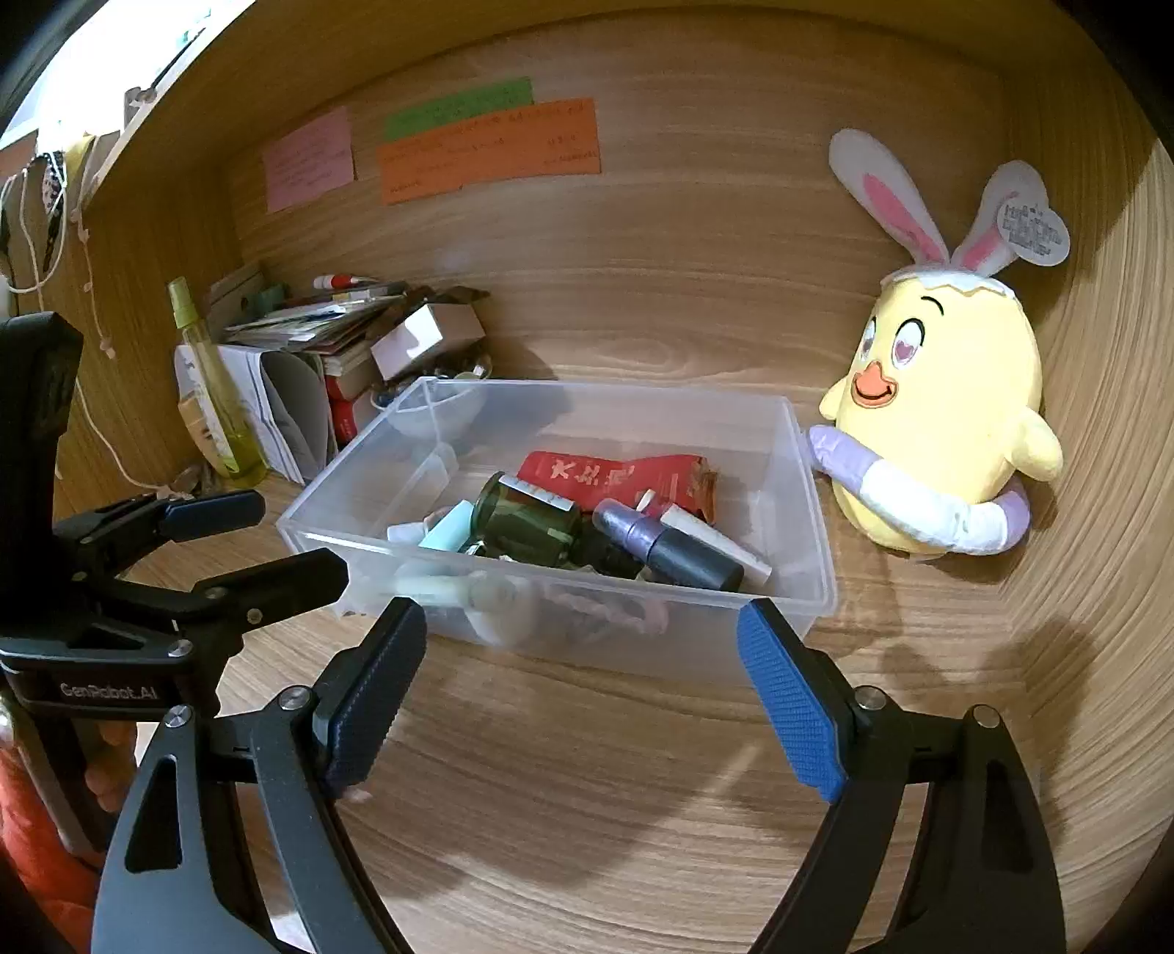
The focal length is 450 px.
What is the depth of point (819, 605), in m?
0.143
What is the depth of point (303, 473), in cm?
34.4
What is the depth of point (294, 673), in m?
0.209
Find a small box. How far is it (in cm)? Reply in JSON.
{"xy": [434, 329], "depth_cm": 32.4}
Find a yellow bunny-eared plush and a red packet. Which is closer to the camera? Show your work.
Yellow bunny-eared plush: at (939, 389), depth ≈ 17.0 cm
Red packet: at (682, 478), depth ≈ 27.1 cm
Compare the depths: 17.0 < 27.1
Answer: yellow bunny-eared plush
